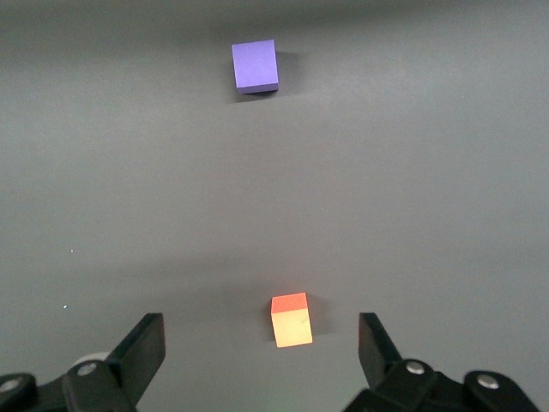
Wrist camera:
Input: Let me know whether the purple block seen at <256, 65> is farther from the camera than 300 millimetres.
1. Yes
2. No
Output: 1
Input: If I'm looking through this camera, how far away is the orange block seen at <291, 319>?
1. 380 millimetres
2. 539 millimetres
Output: 2
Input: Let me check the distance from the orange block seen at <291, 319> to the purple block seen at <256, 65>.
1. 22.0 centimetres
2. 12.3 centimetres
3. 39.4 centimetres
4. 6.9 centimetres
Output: 3
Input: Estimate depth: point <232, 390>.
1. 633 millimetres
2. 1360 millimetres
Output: 1
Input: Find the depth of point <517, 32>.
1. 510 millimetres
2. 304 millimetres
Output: 1
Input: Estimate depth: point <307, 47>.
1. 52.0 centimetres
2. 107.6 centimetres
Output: 1
